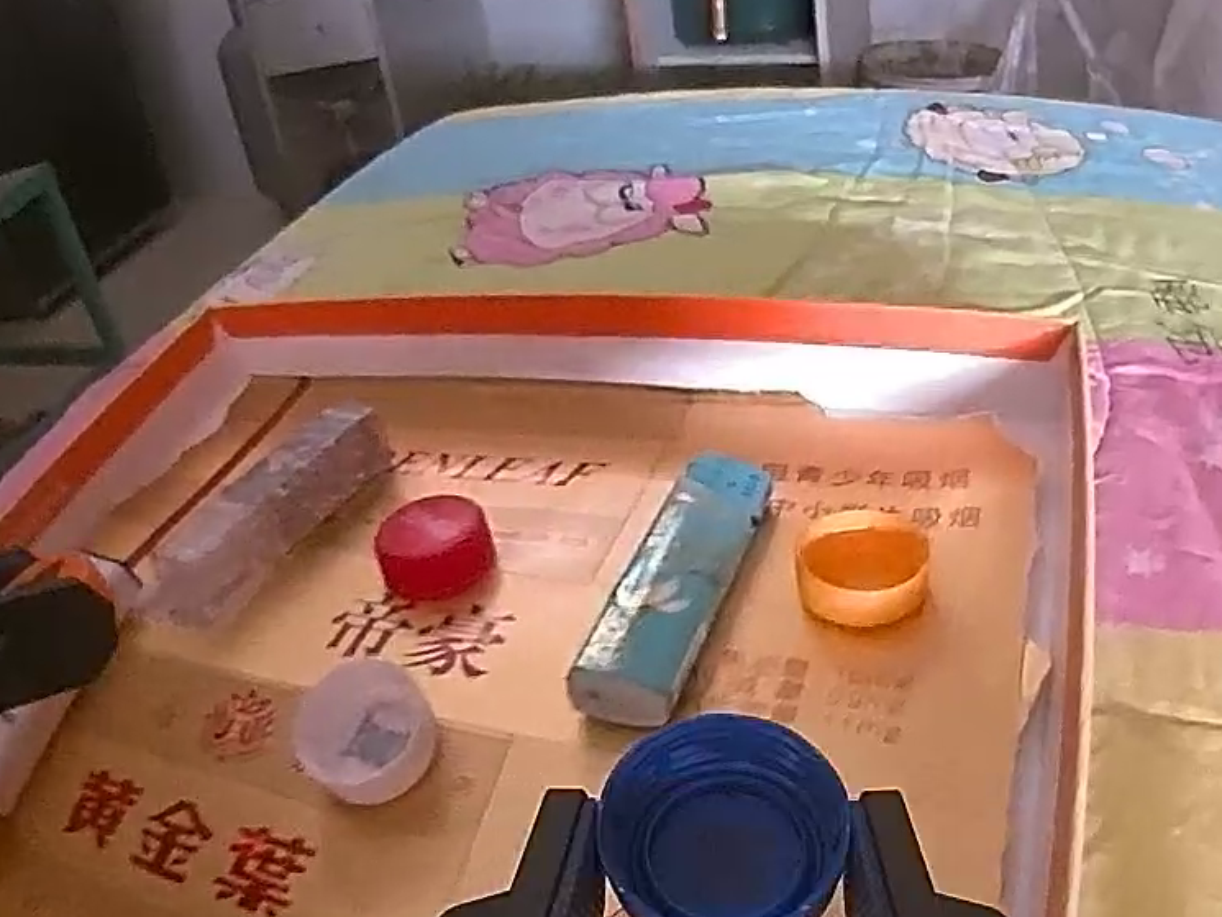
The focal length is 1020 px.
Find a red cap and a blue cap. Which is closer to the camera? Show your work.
Red cap: pixel (435, 548), depth ≈ 24.1 cm
Blue cap: pixel (717, 822), depth ≈ 12.0 cm
Compare the depths: 12.0 < 24.1
Answer: blue cap
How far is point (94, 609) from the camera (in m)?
0.153
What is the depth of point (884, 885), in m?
0.101
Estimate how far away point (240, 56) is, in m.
1.869
